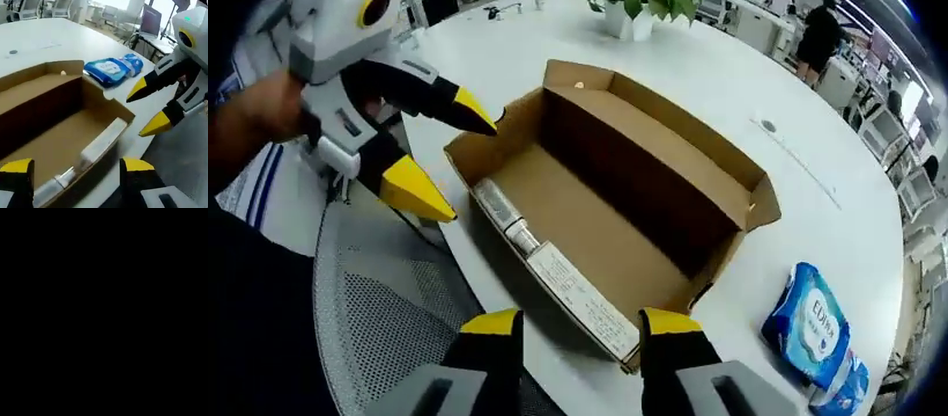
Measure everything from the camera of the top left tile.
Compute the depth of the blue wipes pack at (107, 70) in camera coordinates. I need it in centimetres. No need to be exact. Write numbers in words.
forty-seven centimetres
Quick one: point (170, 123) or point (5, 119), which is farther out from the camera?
point (5, 119)
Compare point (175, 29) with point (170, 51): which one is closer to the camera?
point (175, 29)
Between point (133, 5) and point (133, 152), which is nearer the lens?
point (133, 152)
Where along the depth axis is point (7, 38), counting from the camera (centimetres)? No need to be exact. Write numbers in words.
fifty-two centimetres
